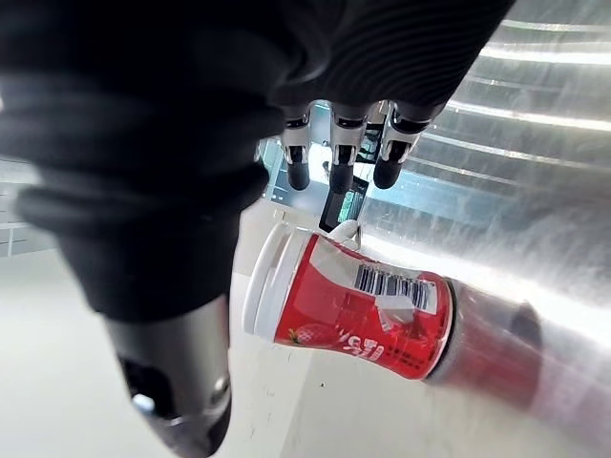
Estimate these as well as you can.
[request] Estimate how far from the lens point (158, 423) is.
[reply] Approximately 7.4 cm
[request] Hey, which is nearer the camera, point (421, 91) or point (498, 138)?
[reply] Point (421, 91)
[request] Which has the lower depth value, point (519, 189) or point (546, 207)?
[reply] Point (546, 207)
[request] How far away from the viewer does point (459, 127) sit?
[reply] Approximately 25.7 cm
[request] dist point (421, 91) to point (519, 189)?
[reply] Approximately 11.3 cm
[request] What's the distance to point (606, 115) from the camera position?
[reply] Approximately 11.6 cm
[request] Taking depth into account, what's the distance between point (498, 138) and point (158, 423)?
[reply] Approximately 24.2 cm
